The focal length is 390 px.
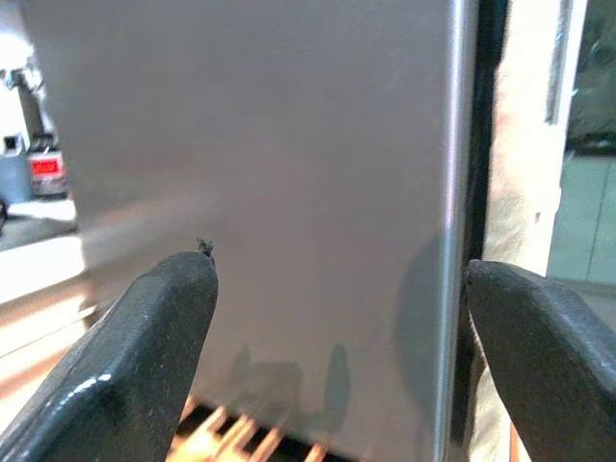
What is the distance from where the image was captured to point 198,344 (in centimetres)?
8.7

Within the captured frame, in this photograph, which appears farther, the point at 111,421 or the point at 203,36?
the point at 203,36

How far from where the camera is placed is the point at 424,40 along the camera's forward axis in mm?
211

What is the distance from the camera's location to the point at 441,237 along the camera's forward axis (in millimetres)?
238

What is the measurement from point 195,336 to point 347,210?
0.615 ft

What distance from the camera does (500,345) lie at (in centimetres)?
8.5

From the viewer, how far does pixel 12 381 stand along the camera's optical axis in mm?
438

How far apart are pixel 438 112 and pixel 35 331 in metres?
0.494

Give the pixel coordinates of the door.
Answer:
[289,192]

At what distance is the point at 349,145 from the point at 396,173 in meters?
0.035

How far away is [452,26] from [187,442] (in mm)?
405

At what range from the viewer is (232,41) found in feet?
0.862

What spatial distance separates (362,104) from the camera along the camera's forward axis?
9.26 inches

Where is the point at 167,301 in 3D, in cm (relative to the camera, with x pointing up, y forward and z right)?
(-1.2, 7.1, -2.6)

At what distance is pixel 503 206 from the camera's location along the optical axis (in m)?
0.241

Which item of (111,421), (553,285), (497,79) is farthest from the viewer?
(497,79)

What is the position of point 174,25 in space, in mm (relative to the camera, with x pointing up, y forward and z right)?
(153, 280, -101)

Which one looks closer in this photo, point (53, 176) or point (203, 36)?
point (203, 36)
